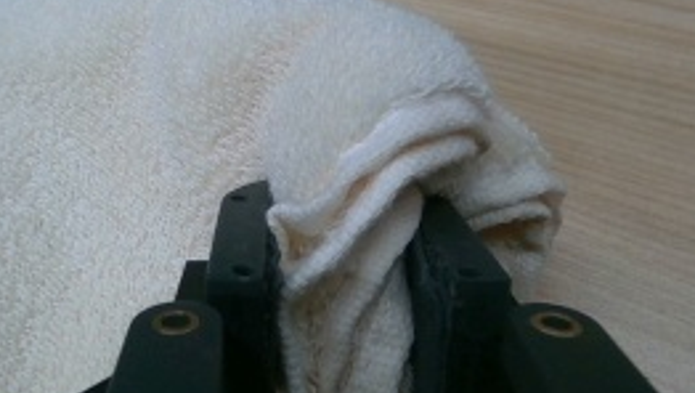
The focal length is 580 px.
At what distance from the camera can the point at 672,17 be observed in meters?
0.159

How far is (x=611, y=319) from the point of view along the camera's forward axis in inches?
5.07

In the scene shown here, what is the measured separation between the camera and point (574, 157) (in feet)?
0.484

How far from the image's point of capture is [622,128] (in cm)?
14.8

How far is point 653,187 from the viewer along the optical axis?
0.458 ft

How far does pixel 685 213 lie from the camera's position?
0.445 feet

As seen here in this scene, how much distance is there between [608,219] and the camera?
139 mm

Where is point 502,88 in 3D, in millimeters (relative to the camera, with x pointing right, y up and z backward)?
(41, 29, -161)

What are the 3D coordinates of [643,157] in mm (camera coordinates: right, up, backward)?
(69, 9, -143)

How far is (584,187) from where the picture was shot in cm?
14.4

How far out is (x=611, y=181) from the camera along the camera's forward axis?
5.62 inches

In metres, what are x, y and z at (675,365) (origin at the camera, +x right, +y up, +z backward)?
(0.065, -0.034, -0.123)

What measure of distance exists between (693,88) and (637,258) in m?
0.047
